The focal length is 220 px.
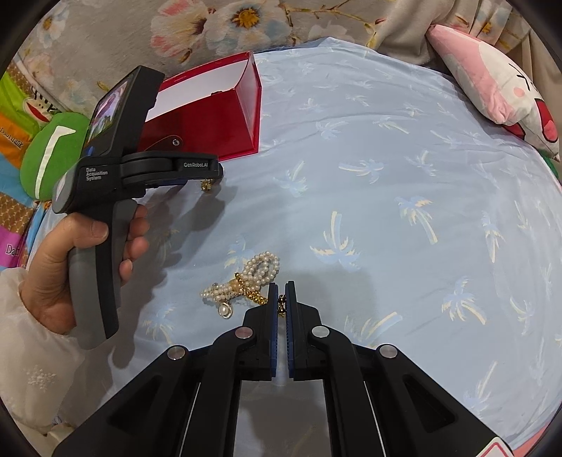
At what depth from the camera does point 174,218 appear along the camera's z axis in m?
0.23

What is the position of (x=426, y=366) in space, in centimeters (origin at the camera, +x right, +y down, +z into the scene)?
(10.5, 9.5, 11.2)

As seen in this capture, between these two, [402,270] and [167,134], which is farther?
[167,134]

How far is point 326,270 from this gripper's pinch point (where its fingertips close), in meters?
0.05

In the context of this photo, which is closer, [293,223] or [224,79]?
[293,223]

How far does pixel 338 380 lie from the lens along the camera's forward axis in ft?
0.18

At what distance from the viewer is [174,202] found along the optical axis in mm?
243

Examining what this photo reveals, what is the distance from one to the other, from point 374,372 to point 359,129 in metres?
0.28

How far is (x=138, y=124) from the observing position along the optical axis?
0.370 feet

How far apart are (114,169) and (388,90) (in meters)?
0.45

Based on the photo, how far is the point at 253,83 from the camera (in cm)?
29.1

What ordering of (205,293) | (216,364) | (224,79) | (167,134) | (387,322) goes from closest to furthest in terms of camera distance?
(216,364) → (387,322) → (205,293) → (167,134) → (224,79)

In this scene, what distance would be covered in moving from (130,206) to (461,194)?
0.32 metres

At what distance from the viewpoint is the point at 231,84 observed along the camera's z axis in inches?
14.54

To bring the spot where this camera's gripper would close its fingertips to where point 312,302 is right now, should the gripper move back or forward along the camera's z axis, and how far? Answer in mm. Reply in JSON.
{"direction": "forward", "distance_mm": 28}

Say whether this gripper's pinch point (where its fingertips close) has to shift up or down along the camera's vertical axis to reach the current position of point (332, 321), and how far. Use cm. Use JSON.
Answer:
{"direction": "down", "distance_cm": 2.5}

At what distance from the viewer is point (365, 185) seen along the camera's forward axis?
20.6 cm

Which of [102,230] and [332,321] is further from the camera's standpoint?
[332,321]

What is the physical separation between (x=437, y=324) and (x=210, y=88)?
53.3 cm

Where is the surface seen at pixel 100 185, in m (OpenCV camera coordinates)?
(-0.105, -0.029, 0.090)

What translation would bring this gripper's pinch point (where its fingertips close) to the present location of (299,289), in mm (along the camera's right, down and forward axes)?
(12, 4, 35)

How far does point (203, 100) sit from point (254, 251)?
0.17 metres

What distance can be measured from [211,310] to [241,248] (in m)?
0.06

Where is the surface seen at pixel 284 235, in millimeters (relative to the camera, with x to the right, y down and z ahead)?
(2, -1, 191)

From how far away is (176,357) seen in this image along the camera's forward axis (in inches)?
2.41

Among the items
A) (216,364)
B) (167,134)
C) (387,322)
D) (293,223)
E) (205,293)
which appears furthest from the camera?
(167,134)

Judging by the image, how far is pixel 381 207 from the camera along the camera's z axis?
0.618ft
